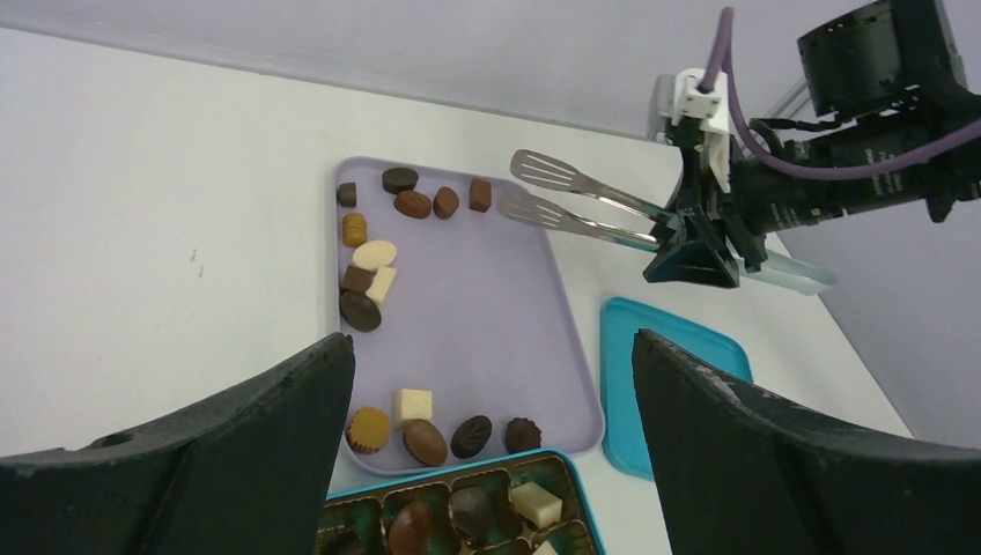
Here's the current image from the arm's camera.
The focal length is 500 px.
**what is distance of the purple tray at pixel (474, 341) to the camera
(Unit: centimetres) Roughly is fine. Digits only.**
43

**Operator question: is the purple tray at pixel (474, 341) on the right of the gripper?**
No

